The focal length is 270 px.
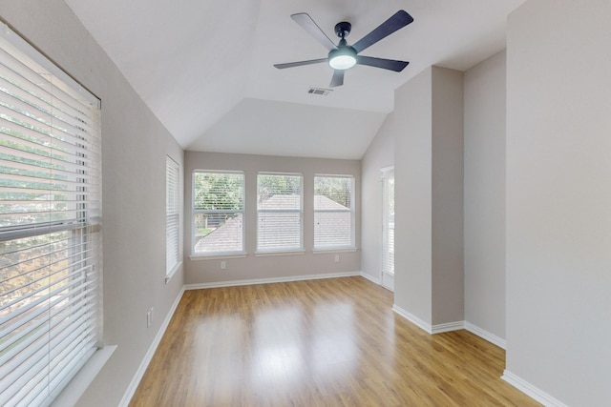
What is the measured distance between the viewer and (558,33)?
6.45ft

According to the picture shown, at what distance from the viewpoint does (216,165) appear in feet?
15.8

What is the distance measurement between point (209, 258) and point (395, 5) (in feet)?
14.3

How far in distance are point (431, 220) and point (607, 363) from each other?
1.67 metres

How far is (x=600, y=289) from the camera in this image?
1.73 metres

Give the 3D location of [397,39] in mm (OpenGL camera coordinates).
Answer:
(873, 1557, -2588)

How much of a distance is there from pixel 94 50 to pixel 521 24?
305cm

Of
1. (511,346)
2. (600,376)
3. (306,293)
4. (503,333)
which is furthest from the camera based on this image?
(306,293)

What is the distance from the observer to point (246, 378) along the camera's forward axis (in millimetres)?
2279

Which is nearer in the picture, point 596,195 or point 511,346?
point 596,195

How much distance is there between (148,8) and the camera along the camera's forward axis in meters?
1.50

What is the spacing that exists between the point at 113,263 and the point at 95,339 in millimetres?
445

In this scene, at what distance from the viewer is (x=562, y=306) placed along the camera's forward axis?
192 centimetres

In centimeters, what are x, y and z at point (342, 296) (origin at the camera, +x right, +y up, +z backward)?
(58, -147, -428)

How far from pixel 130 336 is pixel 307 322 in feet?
6.35

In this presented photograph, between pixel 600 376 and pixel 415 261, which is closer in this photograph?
pixel 600 376

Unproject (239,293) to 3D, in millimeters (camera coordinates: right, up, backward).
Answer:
(-1085, -1468, -4465)

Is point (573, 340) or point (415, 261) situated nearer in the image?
point (573, 340)

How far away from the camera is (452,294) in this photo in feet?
10.4

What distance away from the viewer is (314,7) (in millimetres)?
2189

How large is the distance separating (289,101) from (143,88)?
2.37 metres

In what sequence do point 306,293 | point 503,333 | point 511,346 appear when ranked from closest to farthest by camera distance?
point 511,346 → point 503,333 → point 306,293

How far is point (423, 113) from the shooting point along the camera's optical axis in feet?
10.5
